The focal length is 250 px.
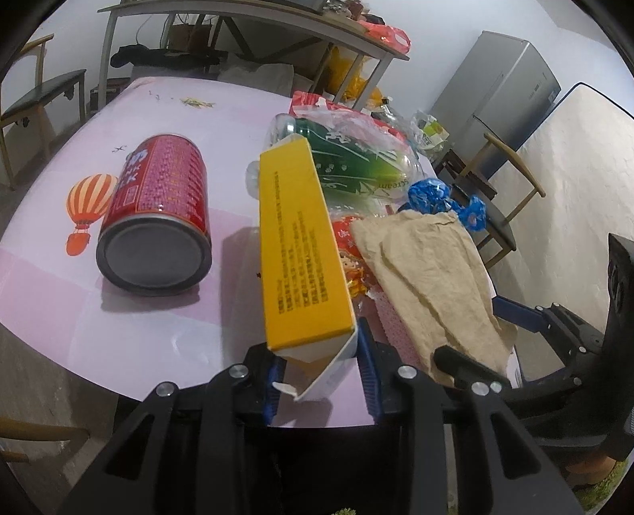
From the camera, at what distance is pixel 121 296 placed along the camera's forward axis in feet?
0.366

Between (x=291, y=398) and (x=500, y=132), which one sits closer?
(x=291, y=398)

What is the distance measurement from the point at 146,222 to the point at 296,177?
0.238 ft

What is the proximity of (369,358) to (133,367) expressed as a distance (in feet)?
0.388

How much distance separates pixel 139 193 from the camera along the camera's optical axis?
88 mm

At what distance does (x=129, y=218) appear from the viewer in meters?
0.080

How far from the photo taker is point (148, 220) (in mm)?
84

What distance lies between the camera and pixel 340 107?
0.292 metres

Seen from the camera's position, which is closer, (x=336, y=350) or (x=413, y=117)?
(x=336, y=350)

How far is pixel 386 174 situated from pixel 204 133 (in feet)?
0.729

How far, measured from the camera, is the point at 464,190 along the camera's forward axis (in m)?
0.857

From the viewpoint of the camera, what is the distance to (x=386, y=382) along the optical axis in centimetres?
7.2

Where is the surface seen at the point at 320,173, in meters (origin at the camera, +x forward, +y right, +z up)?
(0.216, 0.003, 0.077)

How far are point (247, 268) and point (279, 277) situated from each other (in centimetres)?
7.9

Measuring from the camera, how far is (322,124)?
0.204 m

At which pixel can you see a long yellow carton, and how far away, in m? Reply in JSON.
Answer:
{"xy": [298, 246], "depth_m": 0.097}

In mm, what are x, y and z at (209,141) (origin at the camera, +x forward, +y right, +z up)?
(247, -126, 138)

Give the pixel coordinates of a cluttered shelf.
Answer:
[278,13]

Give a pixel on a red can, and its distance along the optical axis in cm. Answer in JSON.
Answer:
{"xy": [157, 213], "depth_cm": 8.6}

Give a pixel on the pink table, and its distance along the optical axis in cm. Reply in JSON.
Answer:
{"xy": [166, 329], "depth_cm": 11.5}

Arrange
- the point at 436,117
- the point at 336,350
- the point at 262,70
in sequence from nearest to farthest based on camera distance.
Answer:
the point at 336,350 < the point at 262,70 < the point at 436,117
